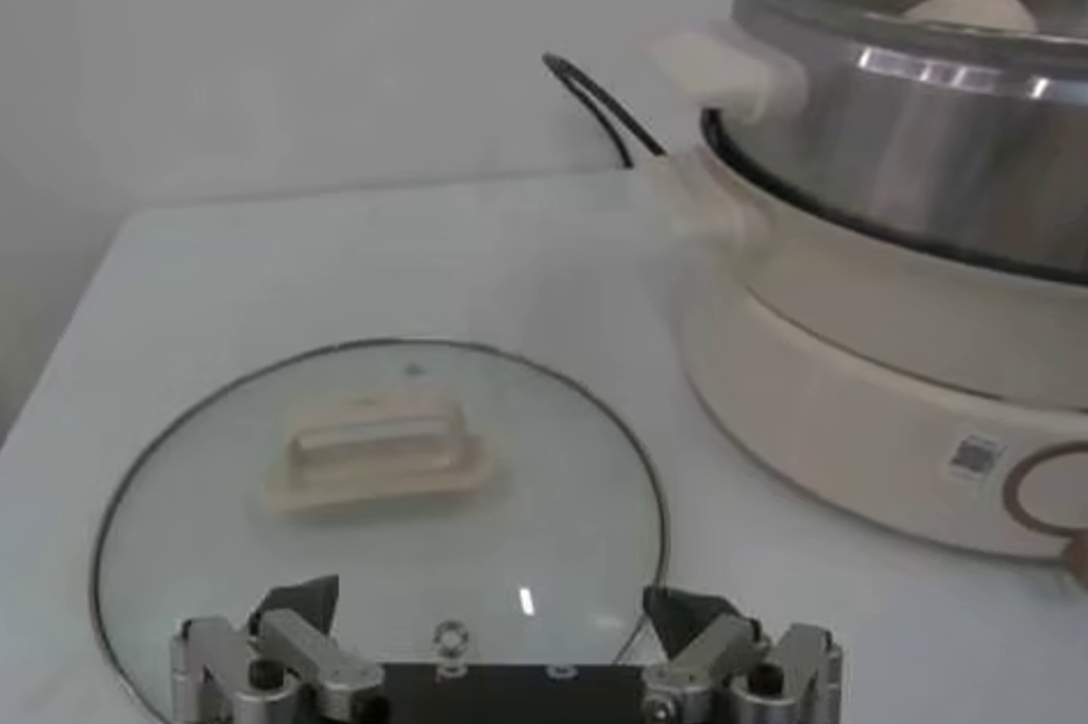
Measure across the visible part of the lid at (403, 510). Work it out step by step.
Physical size ≈ 27.4 cm
Endpoints: (97, 546), (656, 482)
Apparent size = sqrt((656 - 97)^2 + (546 - 482)^2) = 563 px
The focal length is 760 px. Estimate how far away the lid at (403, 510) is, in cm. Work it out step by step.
Depth = focal length * physical size / apparent size = 760 * 27.4 / 563 = 37.0 cm
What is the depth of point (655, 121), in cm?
65.6
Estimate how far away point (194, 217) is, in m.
0.631
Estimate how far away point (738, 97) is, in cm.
29.4
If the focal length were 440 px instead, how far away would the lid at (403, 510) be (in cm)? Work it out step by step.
Depth = focal length * physical size / apparent size = 440 * 27.4 / 563 = 21.4 cm
